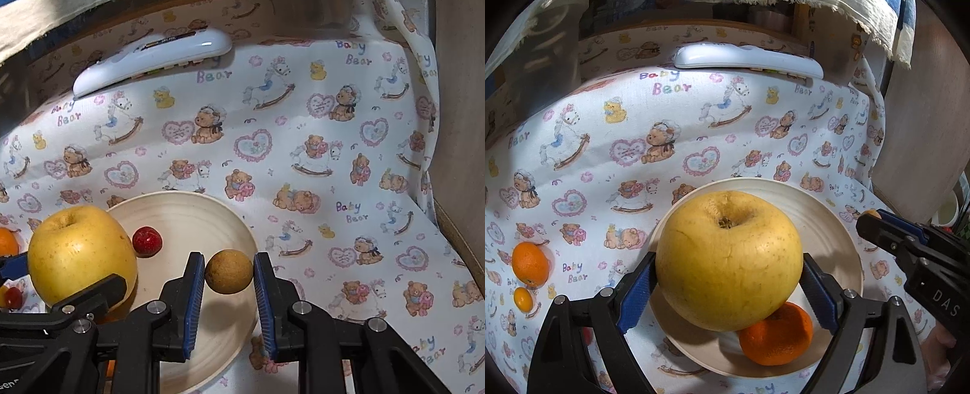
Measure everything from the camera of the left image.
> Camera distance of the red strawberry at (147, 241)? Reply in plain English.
The depth of the red strawberry at (147, 241) is 0.21 metres.
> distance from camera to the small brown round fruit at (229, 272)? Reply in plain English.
The scene depth at the small brown round fruit at (229, 272) is 0.11 metres.
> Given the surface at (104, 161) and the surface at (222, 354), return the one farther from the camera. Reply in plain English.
In terms of distance to the camera, between the surface at (104, 161) and the surface at (222, 354) the larger belongs to the surface at (104, 161).
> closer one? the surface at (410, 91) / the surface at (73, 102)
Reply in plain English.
Of the surface at (410, 91) and the surface at (73, 102), nearest the camera position is the surface at (73, 102).
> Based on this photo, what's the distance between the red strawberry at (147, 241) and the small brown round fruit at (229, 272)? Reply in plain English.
From the red strawberry at (147, 241) to the small brown round fruit at (229, 272) it is 0.12 metres.
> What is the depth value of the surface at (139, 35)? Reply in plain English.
From the viewpoint of this photo, the surface at (139, 35) is 0.24 metres away.
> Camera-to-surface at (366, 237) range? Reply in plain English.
Relative to the camera, the surface at (366, 237) sits at a depth of 0.23 metres.
